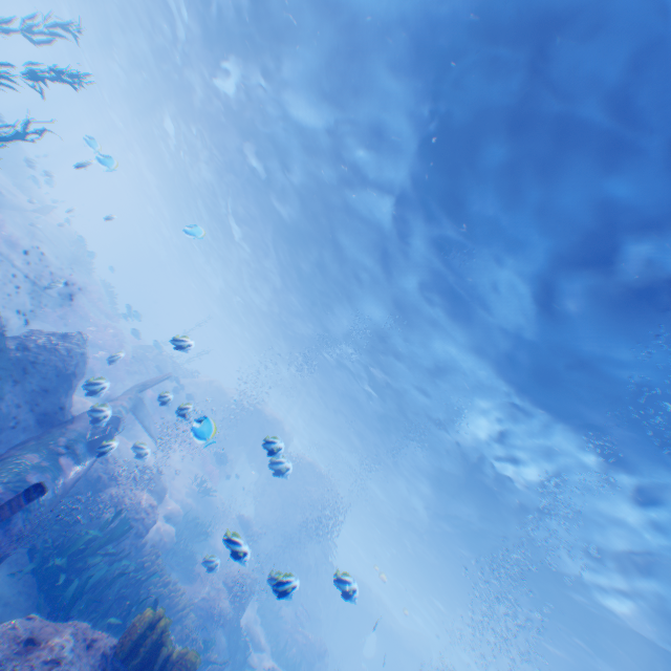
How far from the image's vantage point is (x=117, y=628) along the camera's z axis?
6.58 metres

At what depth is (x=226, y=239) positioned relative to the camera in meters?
29.2

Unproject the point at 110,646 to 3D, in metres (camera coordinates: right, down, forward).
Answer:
(-3.26, 4.51, 4.87)

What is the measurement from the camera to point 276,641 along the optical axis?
17938 mm

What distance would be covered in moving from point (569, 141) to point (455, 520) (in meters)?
21.2

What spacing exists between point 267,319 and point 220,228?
350 inches

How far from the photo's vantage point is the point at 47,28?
33.7ft

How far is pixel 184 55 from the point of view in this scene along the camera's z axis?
18766 mm

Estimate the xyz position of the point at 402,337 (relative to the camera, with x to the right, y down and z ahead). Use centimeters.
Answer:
(312, 7, 1573)

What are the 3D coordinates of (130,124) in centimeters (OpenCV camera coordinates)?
(-2169, -2235, 3550)

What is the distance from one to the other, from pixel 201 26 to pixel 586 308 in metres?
20.4

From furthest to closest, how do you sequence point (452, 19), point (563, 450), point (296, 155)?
1. point (296, 155)
2. point (563, 450)
3. point (452, 19)

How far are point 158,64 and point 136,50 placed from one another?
3.99m

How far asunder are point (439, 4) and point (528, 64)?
2692mm

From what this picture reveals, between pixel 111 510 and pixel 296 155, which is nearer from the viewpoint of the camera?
pixel 111 510

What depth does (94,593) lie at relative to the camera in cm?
660

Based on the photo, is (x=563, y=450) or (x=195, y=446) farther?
(x=195, y=446)

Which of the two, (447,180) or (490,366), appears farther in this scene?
(490,366)

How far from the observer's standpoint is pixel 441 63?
27.7 ft

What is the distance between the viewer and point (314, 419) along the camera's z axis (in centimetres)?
3666

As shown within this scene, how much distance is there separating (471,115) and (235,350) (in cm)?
5097

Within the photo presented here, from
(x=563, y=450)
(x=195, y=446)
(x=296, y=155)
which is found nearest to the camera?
(x=563, y=450)

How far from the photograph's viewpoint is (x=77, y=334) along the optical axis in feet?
31.2
